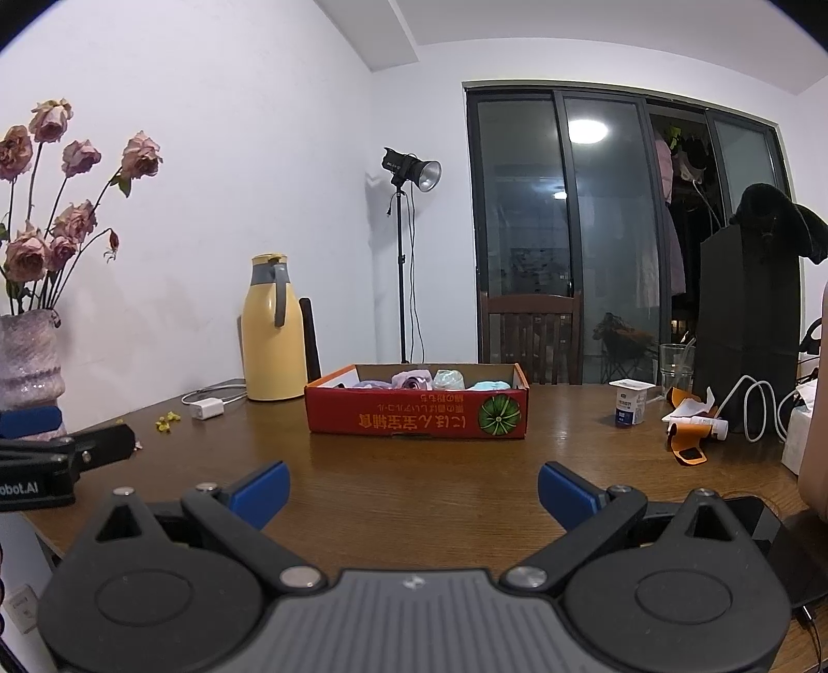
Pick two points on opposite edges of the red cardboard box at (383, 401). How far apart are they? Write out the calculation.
Physical size ~ 32.4 cm
Edges: (305, 401), (528, 401)
Size in the image = 528 - 305 = 223 px
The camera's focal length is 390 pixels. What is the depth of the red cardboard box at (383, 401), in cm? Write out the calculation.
Depth = focal length * physical size / size in the image = 390 * 32.4 / 223 = 56.7 cm
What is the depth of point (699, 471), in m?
0.354
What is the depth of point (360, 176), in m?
1.984
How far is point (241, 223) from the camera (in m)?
1.071
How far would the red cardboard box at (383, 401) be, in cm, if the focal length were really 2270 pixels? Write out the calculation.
Depth = focal length * physical size / size in the image = 2270 * 32.4 / 223 = 329.8 cm
